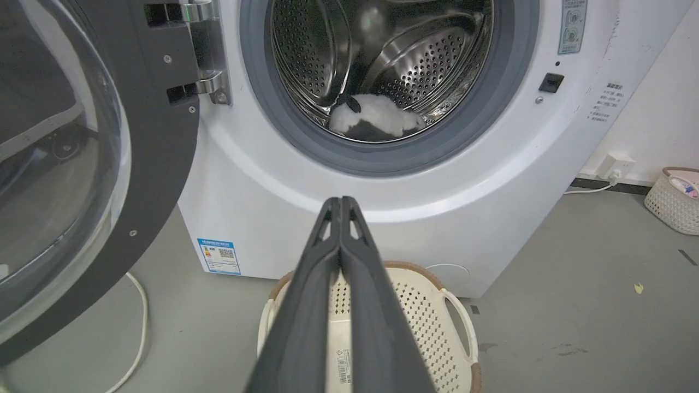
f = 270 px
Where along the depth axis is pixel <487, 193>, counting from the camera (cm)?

41.6 cm

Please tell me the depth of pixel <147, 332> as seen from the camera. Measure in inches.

19.8 in

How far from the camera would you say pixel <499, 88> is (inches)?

13.2 in

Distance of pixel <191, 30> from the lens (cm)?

30.5 cm

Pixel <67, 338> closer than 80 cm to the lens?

Yes

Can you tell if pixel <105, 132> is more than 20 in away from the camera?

No

